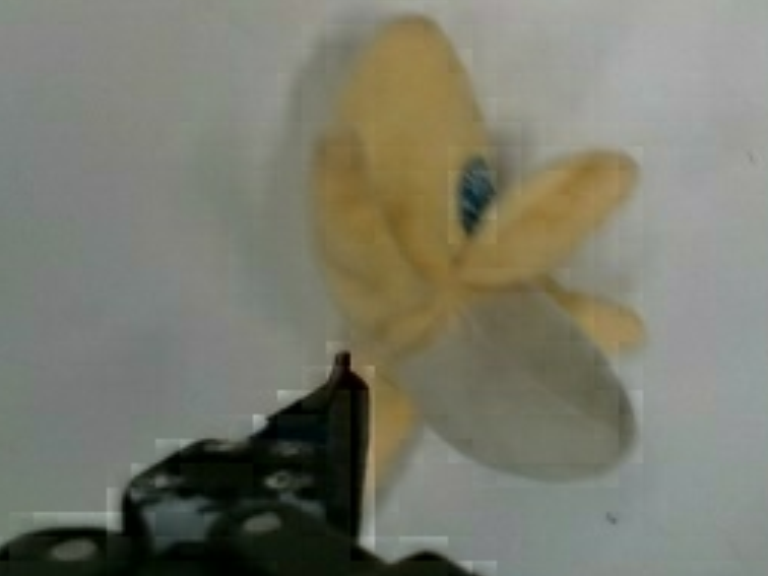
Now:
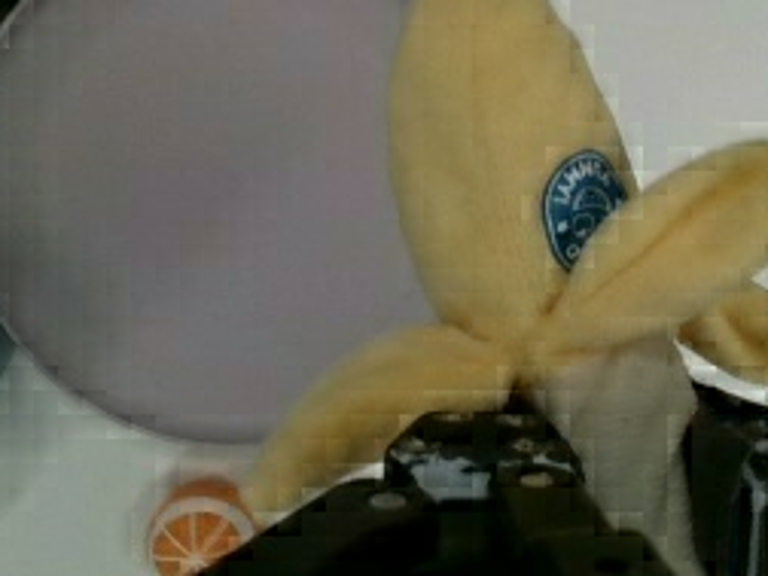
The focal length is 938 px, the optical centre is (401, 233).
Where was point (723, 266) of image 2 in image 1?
moved
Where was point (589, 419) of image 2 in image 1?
moved
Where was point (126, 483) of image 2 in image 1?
out of view
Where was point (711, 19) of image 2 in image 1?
out of view
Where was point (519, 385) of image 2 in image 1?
on the gripper
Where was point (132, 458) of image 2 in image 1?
out of view
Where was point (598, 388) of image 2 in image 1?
moved
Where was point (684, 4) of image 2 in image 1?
out of view
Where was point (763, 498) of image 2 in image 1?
on the gripper
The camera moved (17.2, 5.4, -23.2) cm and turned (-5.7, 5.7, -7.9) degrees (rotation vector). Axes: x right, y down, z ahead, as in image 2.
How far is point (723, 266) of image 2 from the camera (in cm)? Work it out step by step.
Same point in image 1: it moved, so can't triangulate
Estimated depth ≈ 15.5 cm
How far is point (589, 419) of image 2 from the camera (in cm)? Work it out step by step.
Same point in image 1: it moved, so can't triangulate
Estimated depth ≈ 14.5 cm
